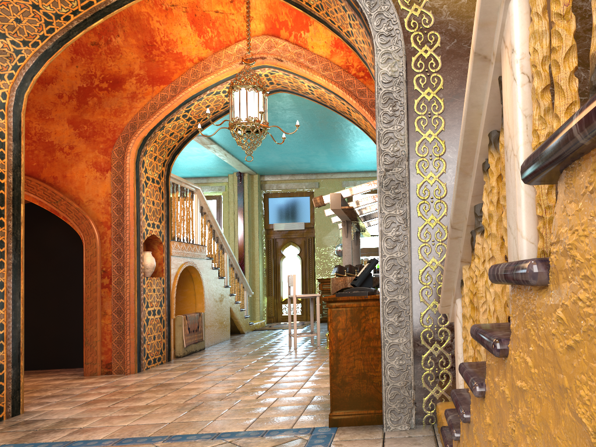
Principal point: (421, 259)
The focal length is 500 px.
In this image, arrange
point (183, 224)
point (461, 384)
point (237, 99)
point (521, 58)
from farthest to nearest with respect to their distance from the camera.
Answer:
1. point (183, 224)
2. point (237, 99)
3. point (461, 384)
4. point (521, 58)

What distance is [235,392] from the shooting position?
5.41 metres

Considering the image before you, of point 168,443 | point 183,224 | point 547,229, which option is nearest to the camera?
point 547,229

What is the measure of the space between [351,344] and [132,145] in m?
5.18

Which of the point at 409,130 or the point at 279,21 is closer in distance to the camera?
the point at 409,130

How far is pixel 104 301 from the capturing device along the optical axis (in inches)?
274

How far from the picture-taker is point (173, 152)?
26.3 ft

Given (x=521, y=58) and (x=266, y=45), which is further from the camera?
(x=266, y=45)

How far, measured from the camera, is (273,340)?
1036 centimetres

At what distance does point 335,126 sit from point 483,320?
9136 mm

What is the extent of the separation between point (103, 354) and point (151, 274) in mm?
1310

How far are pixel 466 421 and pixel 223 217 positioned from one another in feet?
46.7

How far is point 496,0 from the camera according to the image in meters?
1.42

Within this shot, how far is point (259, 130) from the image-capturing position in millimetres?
6111

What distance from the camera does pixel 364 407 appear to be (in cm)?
398

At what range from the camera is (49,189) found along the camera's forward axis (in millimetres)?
6958

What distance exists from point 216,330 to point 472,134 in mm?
9496

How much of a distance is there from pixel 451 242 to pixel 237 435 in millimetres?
2556

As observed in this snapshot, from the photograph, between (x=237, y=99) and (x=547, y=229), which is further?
(x=237, y=99)

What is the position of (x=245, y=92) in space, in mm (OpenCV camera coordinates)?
(-2136, -2034, 6046)

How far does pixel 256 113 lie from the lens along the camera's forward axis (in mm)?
6084

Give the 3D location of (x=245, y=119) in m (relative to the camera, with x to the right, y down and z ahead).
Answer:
(-2.12, -1.70, 6.03)

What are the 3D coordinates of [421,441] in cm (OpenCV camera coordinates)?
(5, 129, 352)
